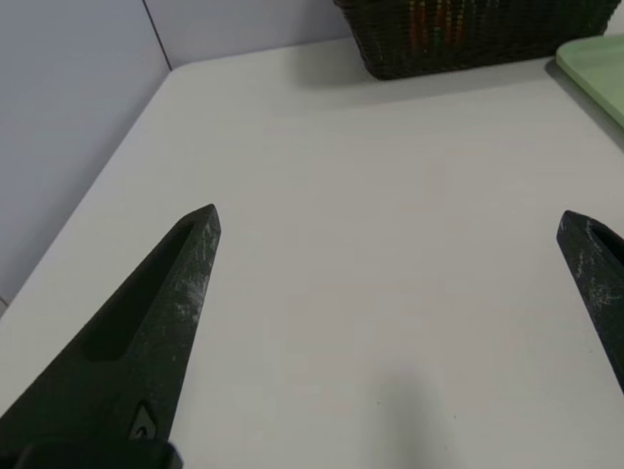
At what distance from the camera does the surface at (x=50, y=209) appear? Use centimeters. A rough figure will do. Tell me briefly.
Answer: Around 38cm.
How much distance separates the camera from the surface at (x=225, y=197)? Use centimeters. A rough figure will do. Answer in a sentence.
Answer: It's roughly 35cm from the lens.
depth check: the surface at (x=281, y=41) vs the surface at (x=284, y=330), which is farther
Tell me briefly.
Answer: Farther: the surface at (x=281, y=41)
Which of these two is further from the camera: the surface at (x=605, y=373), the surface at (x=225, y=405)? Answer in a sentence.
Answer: The surface at (x=225, y=405) is further away.
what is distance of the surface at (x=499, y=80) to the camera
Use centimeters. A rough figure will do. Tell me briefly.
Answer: Roughly 41cm from the viewpoint.
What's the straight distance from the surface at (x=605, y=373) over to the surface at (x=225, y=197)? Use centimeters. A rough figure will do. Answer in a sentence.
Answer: It's about 27cm.
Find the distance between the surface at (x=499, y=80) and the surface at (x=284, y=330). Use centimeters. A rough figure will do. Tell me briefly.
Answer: approx 32cm
